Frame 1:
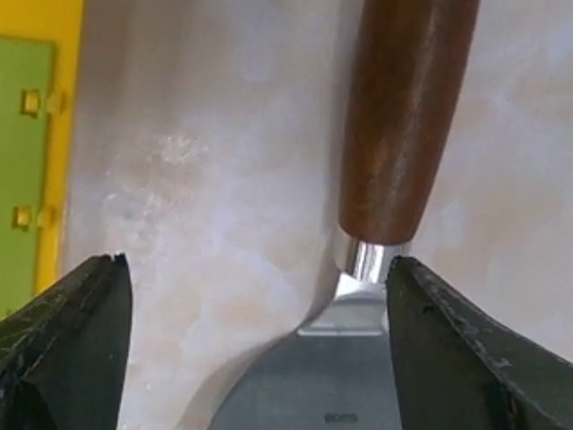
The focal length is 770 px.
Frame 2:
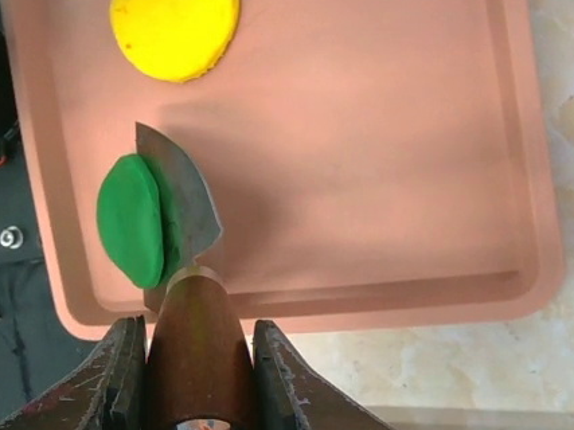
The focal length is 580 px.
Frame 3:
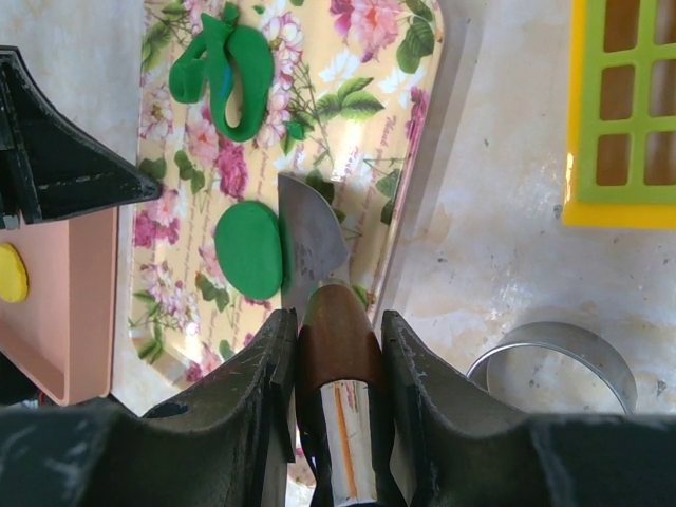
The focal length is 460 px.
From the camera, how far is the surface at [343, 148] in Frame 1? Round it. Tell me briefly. Roughly 19 centimeters.
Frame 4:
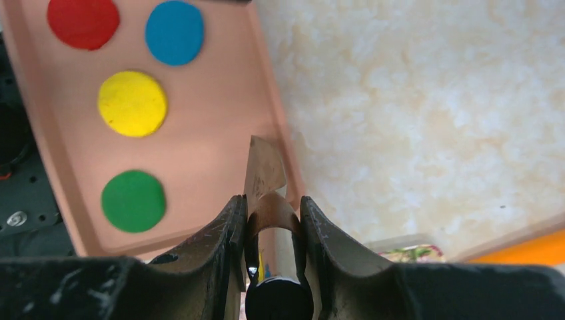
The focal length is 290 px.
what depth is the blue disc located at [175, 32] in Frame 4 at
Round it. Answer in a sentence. That's 29 centimeters.
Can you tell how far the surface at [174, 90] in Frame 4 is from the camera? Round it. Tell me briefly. About 30 centimeters.
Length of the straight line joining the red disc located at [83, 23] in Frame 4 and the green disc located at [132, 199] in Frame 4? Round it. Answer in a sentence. They're about 18 centimeters apart.
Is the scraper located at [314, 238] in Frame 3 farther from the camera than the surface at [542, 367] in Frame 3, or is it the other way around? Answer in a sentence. It would be the scraper located at [314, 238] in Frame 3.
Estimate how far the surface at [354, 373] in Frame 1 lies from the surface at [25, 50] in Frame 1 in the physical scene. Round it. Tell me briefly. Around 14 centimeters, point to point.
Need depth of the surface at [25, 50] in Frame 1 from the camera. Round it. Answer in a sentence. The surface at [25, 50] in Frame 1 sits about 14 centimeters away.
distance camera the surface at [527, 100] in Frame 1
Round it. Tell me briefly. Close to 20 centimeters.
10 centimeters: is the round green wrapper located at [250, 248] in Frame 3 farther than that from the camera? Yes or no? Yes.
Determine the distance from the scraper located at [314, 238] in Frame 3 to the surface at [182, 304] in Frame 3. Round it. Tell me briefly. Roughly 15 centimeters in a straight line.
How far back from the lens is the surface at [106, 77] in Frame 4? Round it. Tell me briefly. 29 centimeters.
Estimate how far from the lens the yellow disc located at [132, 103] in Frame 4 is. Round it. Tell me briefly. 28 centimeters.
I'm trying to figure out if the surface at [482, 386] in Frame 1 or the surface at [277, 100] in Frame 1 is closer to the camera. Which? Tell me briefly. Should be the surface at [482, 386] in Frame 1.
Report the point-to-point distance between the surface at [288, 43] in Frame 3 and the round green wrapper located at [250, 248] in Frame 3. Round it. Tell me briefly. Somewhere around 12 centimeters.
